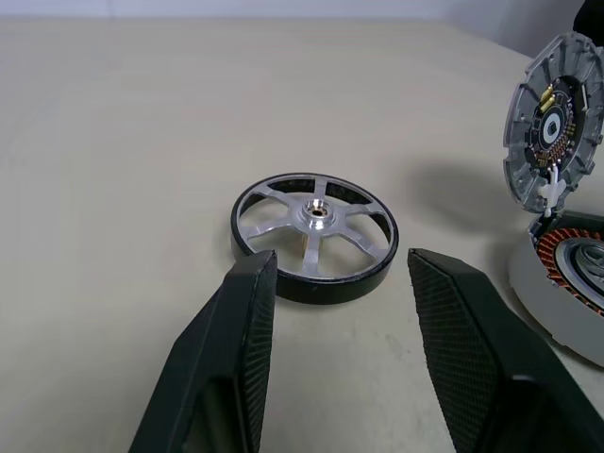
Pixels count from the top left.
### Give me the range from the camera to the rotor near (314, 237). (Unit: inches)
Maybe 7.0 in.

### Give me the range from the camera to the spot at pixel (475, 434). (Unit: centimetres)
It's roughly 6.5 cm from the lens.

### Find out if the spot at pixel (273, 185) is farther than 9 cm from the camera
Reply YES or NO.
YES

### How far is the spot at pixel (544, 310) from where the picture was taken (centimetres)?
I'd say 17.3 cm.

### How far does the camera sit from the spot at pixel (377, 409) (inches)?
Roughly 5.5 in from the viewpoint.

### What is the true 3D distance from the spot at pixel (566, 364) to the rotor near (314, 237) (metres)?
Close to 0.128 m.

